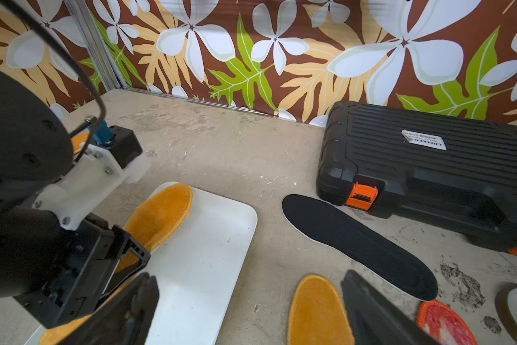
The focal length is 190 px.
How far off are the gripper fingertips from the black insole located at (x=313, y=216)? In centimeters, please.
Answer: 27.7 centimeters
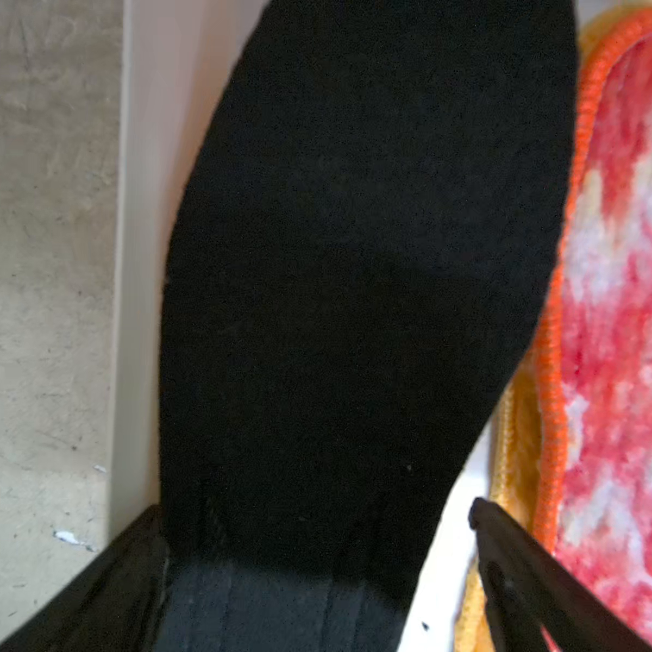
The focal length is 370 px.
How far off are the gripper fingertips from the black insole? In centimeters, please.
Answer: 6.6 centimeters
